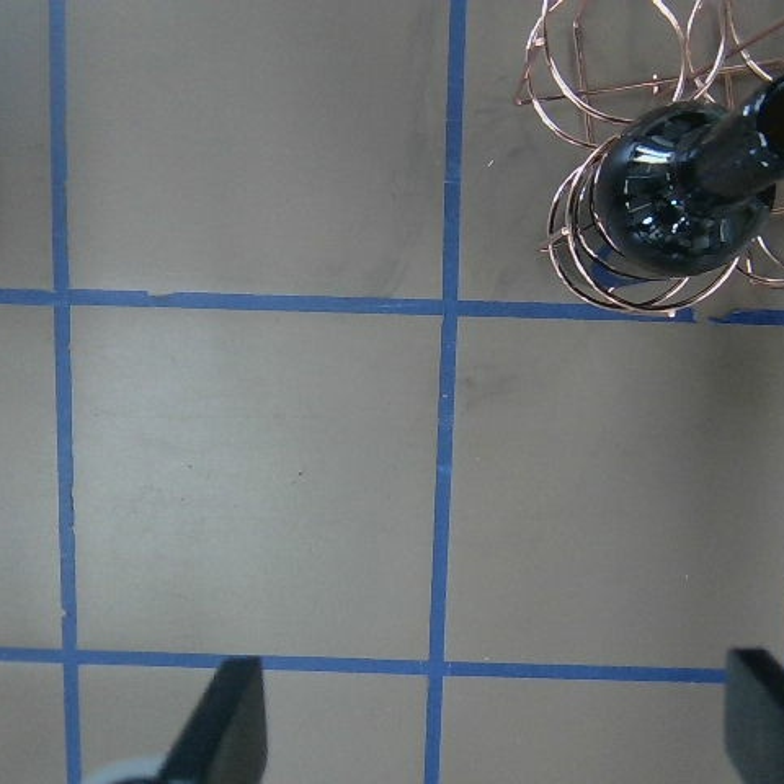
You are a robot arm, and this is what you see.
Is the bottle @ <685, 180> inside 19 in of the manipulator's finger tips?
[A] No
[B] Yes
[B]
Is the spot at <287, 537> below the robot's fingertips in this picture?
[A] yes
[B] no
[B]
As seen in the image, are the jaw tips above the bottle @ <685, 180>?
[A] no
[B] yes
[A]
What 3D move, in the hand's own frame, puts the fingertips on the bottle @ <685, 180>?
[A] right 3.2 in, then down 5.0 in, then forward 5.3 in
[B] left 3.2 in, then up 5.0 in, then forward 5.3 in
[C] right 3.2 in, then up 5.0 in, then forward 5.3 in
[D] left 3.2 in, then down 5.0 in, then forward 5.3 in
[C]
